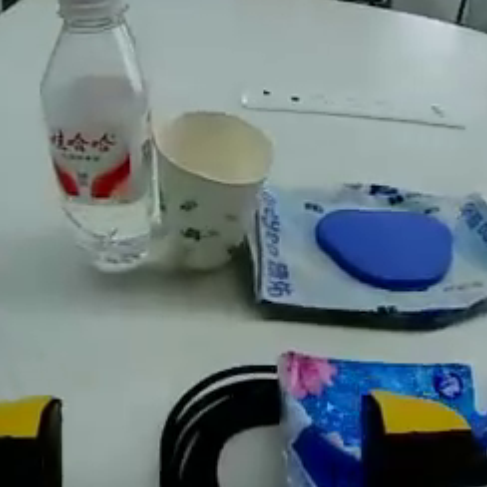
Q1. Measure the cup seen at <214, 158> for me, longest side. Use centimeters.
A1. My estimate is 9.4 cm.

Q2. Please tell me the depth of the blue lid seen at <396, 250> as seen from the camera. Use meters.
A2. The depth is 0.270 m.

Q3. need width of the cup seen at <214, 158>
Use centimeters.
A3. Just about 5.2 cm.

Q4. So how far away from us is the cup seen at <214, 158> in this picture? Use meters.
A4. 0.251 m, roughly.

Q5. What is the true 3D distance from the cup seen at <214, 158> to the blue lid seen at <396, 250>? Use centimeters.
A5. My estimate is 13.9 cm.

